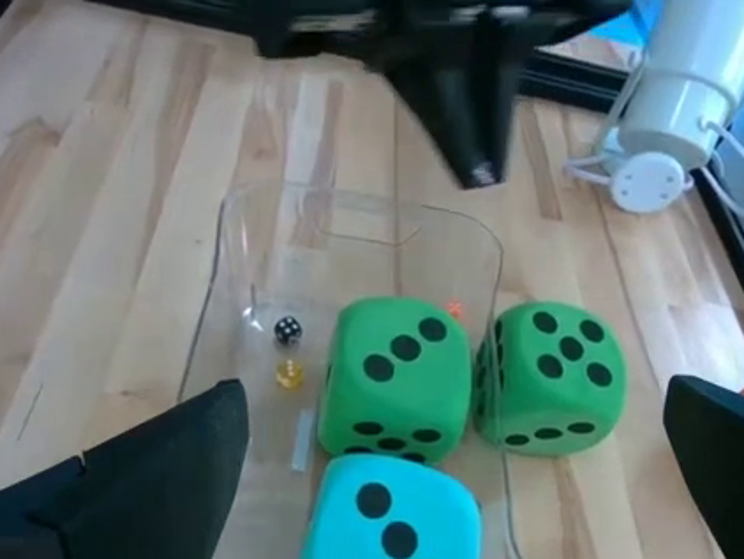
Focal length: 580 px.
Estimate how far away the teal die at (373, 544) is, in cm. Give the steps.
Real span ≈ 8.0 cm
Endpoints: (305, 543), (480, 547)
Apparent span = √((480 − 305)² + (547 − 543)²) = 175 px
Depth = focal length × real span / apparent span = 580 × 8.0 / 175 = 26.5 cm
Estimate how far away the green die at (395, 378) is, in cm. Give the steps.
Real span ≈ 7.9 cm
Endpoints: (328, 372), (470, 385)
Apparent span = √((470 − 328)² + (385 − 372)²) = 143 px
Depth = focal length × real span / apparent span = 580 × 7.9 / 143 = 32.0 cm
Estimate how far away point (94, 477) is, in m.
0.069
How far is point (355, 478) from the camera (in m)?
0.273
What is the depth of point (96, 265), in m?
0.399
